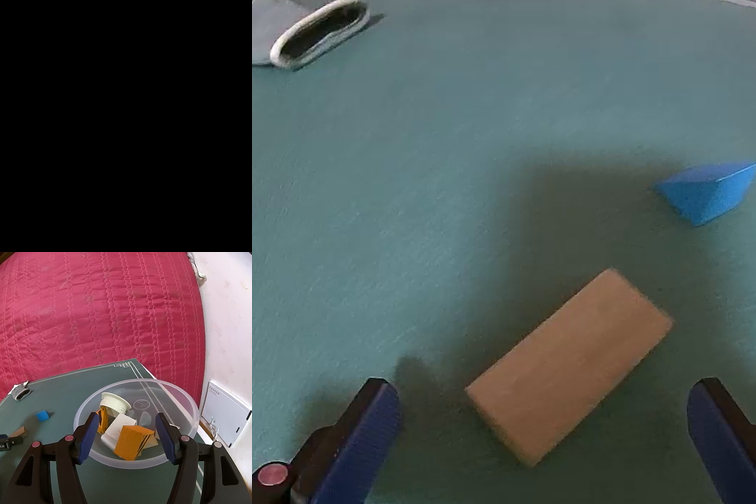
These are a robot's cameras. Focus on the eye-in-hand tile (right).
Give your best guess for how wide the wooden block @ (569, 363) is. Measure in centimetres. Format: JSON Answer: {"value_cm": 2.7}
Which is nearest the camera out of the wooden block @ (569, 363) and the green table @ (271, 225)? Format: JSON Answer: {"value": "wooden block"}
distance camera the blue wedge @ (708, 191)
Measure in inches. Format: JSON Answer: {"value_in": 6.2}
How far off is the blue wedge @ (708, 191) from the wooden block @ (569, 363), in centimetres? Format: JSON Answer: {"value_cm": 8.7}
